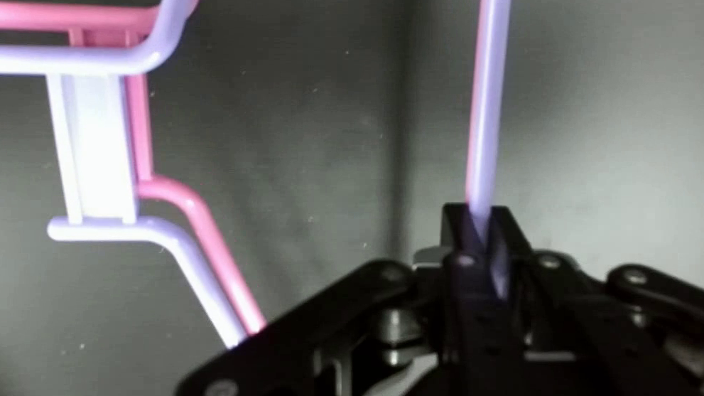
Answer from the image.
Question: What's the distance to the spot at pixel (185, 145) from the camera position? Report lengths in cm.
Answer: 24.8

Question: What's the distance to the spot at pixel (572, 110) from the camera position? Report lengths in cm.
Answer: 21.9

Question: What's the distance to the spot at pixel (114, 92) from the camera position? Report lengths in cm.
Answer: 14.2

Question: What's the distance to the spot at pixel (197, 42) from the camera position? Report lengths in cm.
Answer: 22.8

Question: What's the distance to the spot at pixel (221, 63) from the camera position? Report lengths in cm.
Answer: 23.0

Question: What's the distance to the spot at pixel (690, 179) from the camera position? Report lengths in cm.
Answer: 22.5

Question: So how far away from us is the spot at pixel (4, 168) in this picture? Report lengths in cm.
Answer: 26.5

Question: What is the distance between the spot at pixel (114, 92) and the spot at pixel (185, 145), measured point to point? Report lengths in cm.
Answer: 10.7

